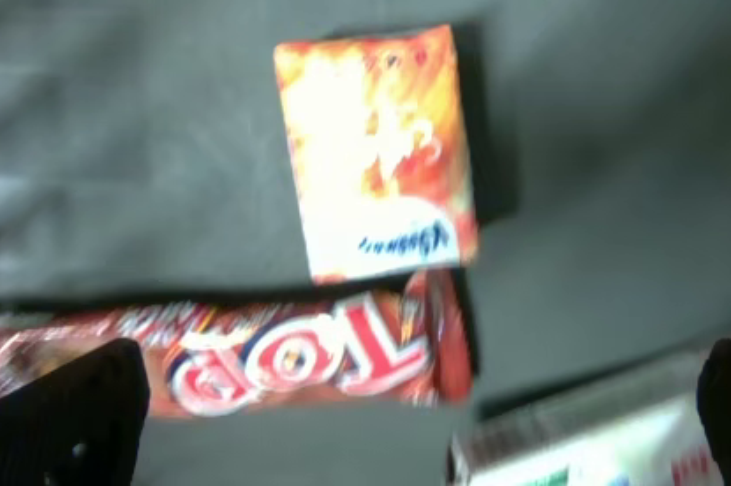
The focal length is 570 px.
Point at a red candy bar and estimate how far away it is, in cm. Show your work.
Position in the image: (376, 344)
Opposite edges: (201, 303), (212, 414)
Size in pixels = sqrt((212 - 201)^2 + (414 - 303)^2) = 112 px
Physical size ≈ 3.7 cm
Depth = focal length * physical size / size in pixels = 570 * 3.7 / 112 = 18.8 cm
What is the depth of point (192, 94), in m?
0.193
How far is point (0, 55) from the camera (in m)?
0.189
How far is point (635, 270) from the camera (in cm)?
20.9
